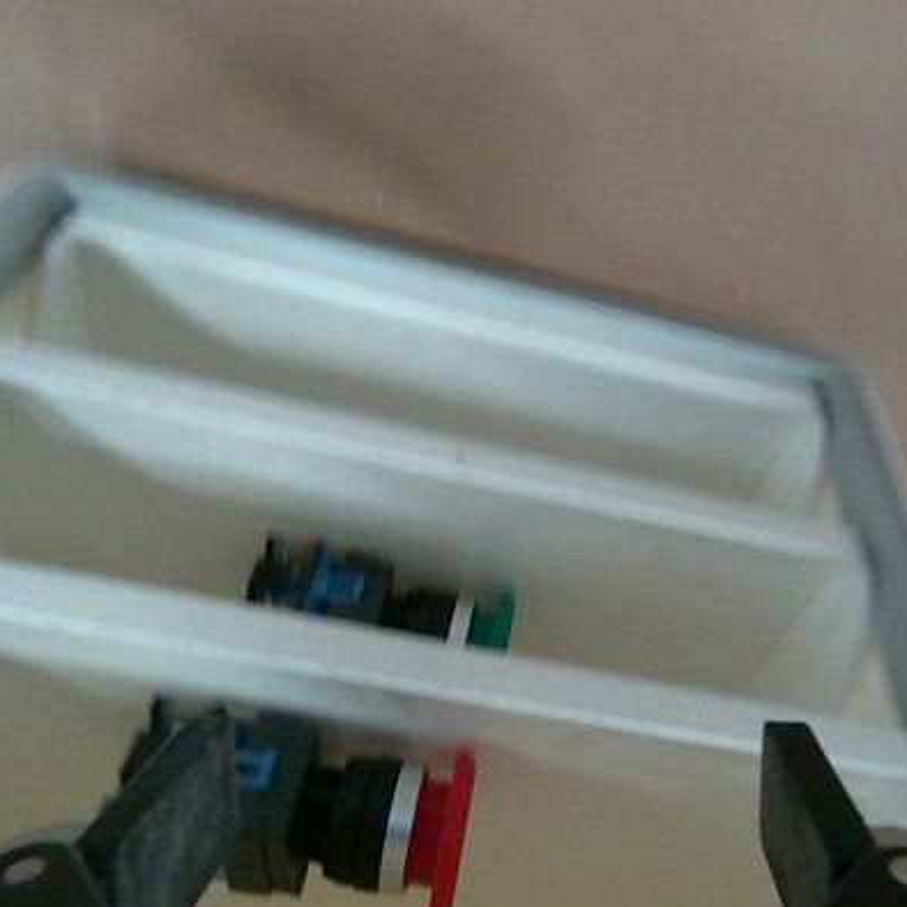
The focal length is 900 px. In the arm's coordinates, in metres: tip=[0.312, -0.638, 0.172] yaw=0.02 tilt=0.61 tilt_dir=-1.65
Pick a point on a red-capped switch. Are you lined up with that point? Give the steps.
Red-capped switch: pixel (367, 818)
Going straight down, the gripper lands at: (555, 288)
Gap right in the image ≈ -0.033 m
Gap up in the image ≈ -0.039 m
Image right, in the arm's axes = (cos(yaw), sin(yaw)) = (cos(0.02), sin(0.02)) = (1.000, 0.020)
Image up, in the arm's axes = (-sin(yaw), cos(yaw)) = (-0.020, 1.000)
Move = gap right * image right + gap up * image up = -0.033 * (1.000, 0.020) + (-0.039) * (-0.020, 1.000) = (-0.032, -0.040) m
Target = tip + move = (0.312, -0.638) + (-0.032, -0.040) = (0.280, -0.678) m
Length of the move = sqrt((-0.032)^2 + (-0.040)^2) = 0.051 m
Lined up (within 0.02 m)? 0.051 >= 0.02, so no
